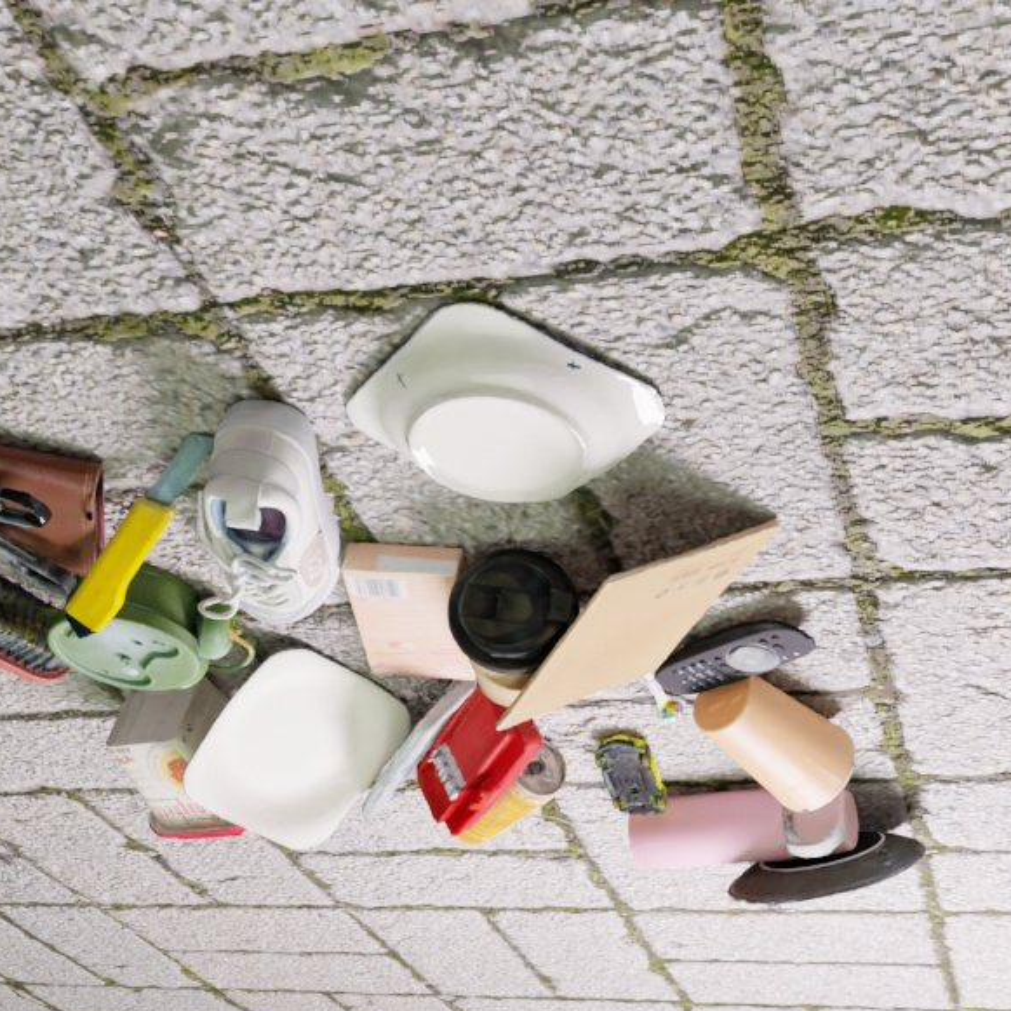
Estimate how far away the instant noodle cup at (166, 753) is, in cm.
137.9
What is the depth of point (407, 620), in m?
1.18
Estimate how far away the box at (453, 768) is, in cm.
133.6
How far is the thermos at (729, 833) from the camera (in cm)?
141.6
